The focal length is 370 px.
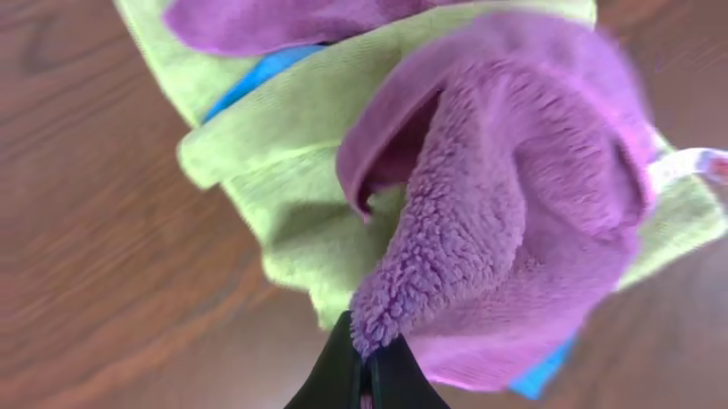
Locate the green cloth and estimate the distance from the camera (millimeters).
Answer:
(296, 170), 246 millimeters

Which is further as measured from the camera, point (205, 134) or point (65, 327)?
point (65, 327)

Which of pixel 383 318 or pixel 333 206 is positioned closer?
pixel 383 318

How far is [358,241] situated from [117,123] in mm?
213

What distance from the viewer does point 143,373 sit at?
253 millimetres

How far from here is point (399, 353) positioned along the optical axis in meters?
0.07

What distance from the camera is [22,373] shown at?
25.6cm

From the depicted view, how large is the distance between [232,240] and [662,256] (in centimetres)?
28.4

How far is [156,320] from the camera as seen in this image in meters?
0.26

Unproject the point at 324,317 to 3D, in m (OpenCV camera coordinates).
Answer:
(-0.024, 0.076, 0.244)

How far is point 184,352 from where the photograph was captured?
9.97 inches

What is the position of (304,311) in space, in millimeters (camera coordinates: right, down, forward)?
(-39, 75, 254)

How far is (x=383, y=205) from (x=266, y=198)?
84 millimetres

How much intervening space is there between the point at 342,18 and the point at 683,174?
0.25m

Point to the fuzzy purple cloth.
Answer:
(512, 216)

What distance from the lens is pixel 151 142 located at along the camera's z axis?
0.906 feet

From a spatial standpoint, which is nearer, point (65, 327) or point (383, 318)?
point (383, 318)

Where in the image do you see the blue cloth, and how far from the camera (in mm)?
[256, 78], 251 mm

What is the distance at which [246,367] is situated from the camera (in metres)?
0.25

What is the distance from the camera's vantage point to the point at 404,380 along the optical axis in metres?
0.06
